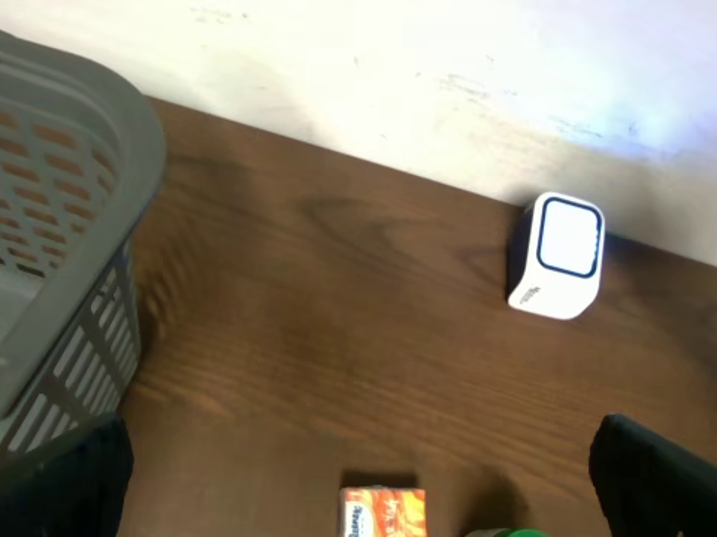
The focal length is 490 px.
can u tell if the orange box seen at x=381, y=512 is left or right of gripper Answer: Right.
How much lateral travel brings the tool tip in line with the grey plastic lattice basket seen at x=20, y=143? A rough figure will do. Don't use digits. Answer: Eight inches left.
Compute the up-down displacement of the orange box from the gripper's pointing axis in the tool frame. A rough figure will do. Don't use digits. Answer: Eleven inches down.
To point directly at the grey plastic lattice basket, which way does the arm need to shift in the wrist camera view, upward or downward? Answer: Up.
